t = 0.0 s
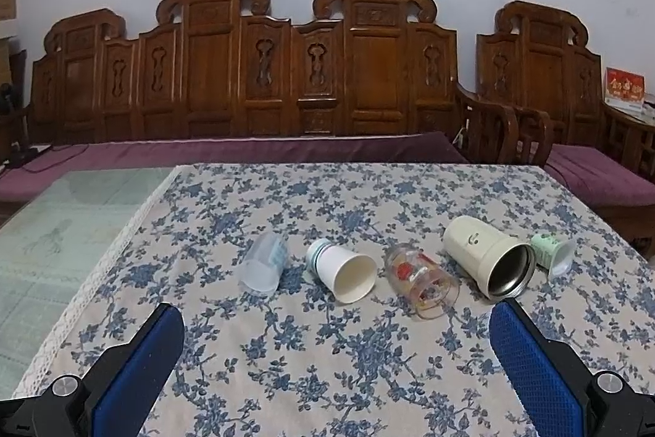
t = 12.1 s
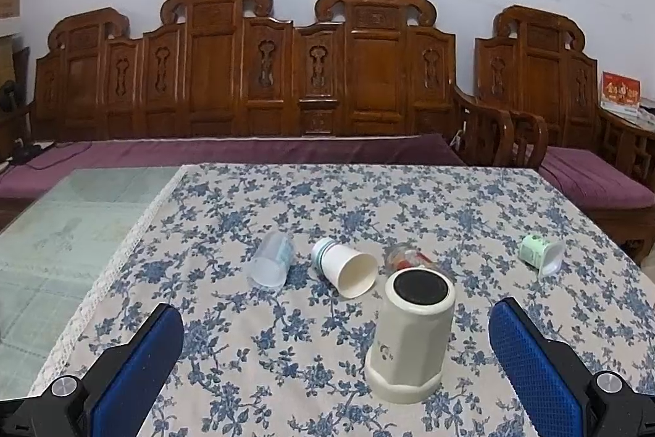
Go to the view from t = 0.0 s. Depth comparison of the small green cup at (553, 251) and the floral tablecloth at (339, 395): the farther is the small green cup.
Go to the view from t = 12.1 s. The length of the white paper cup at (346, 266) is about 10 cm.
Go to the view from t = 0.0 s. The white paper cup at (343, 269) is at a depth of 47 cm.
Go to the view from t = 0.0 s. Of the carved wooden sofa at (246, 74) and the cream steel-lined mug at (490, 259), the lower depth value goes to the cream steel-lined mug.
